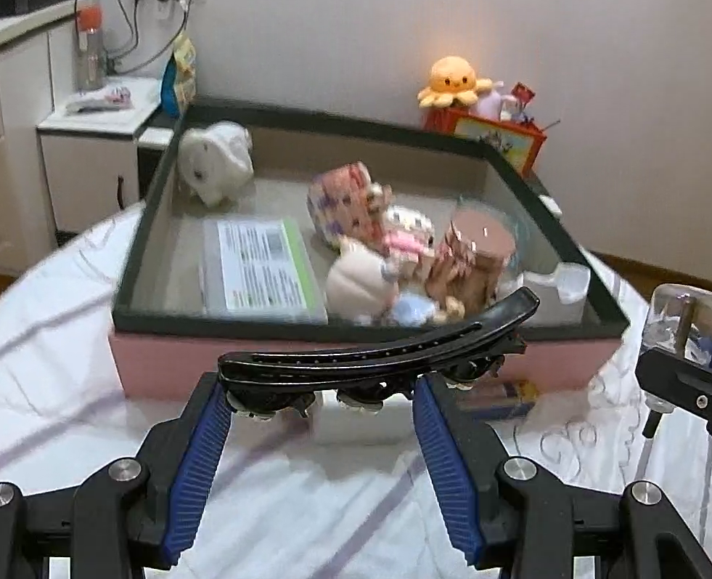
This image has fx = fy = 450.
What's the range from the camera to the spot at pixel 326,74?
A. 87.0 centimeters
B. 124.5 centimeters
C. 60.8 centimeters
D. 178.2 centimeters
B
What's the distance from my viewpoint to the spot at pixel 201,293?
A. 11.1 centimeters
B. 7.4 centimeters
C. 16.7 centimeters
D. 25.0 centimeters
D
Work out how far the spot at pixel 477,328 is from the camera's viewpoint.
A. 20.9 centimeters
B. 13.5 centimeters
B
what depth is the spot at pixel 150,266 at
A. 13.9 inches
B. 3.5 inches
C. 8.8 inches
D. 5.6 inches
C
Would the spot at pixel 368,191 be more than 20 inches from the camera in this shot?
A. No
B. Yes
A
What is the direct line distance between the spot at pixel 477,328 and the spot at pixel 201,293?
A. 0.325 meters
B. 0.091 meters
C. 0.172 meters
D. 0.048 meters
C
